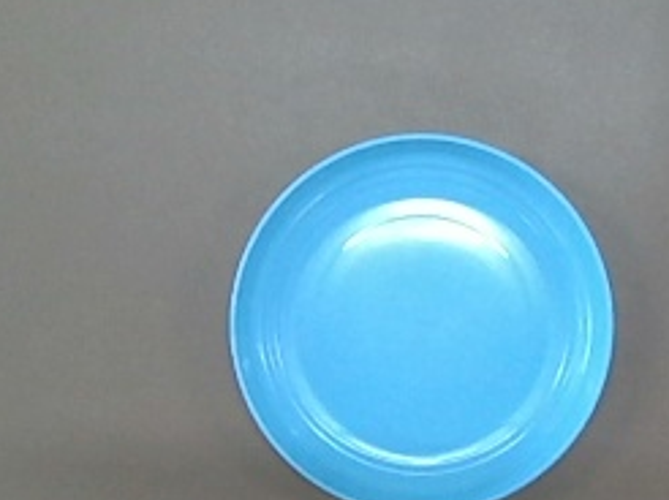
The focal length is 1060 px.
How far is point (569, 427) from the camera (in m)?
0.56
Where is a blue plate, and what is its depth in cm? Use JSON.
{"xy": [422, 324], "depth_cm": 56.2}
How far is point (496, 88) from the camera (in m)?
0.55
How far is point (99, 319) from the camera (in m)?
0.56
